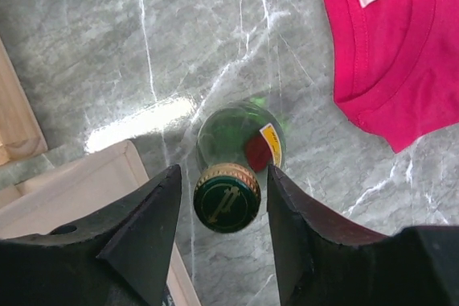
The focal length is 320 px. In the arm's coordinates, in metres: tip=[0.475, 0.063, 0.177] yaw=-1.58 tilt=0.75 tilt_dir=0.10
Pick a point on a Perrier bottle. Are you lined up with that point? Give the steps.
Perrier bottle: pixel (240, 139)
Where the gripper would land if lowered straight down: (222, 172)
Gap right in the picture ≈ 0.005 m
Gap up in the picture ≈ 0.009 m
Picture right, in the arm's axes = (cos(yaw), sin(yaw)) = (cos(-1.58), sin(-1.58)) = (-0.009, -1.000)
Picture up, in the arm's axes = (-sin(yaw), cos(yaw)) = (1.000, -0.009)
Move = gap right * picture right + gap up * picture up = 0.005 * (-0.009, -1.000) + 0.009 * (1.000, -0.009) = (0.009, -0.005) m
Target = tip + move = (0.475, 0.063) + (0.009, -0.005) = (0.484, 0.058) m
Distance to move = sqrt(0.009^2 + (-0.005)^2) = 0.010 m
Lined up (within 0.02 m)? 0.010 < 0.02, so yes
